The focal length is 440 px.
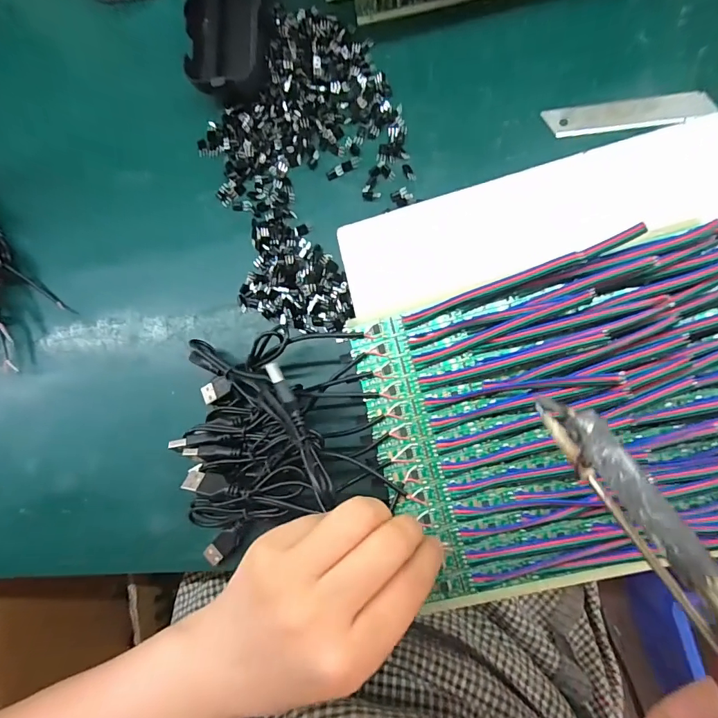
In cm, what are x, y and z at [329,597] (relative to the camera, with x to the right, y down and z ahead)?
(-1.1, 9.1, 16.3)

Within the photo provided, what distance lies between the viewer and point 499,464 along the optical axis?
230 mm

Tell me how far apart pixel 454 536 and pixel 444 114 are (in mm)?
272

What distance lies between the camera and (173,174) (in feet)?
1.098

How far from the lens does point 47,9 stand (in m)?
0.369

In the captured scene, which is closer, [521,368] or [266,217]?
[521,368]

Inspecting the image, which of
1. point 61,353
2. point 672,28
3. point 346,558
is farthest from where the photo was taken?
point 61,353

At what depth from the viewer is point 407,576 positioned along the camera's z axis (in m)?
0.178

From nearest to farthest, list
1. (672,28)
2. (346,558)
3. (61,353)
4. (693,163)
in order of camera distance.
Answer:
(346,558) → (693,163) → (672,28) → (61,353)

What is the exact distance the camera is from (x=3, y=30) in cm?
37.4

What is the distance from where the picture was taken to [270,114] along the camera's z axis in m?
0.317

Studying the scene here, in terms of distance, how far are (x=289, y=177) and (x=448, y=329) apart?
0.535 feet

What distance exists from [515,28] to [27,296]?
399 millimetres

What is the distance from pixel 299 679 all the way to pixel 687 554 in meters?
0.141

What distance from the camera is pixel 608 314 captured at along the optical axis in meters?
0.220

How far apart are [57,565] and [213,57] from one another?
377 mm

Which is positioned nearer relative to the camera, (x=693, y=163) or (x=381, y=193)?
(x=693, y=163)

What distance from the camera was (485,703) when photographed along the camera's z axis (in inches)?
10.75

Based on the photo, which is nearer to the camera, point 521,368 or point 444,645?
point 521,368

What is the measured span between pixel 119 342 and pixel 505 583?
300mm

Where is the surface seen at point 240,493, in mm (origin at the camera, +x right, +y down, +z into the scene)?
(-68, 79, 255)

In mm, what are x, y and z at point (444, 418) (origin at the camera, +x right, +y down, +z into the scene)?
(48, 33, 239)

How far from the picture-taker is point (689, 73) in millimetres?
269
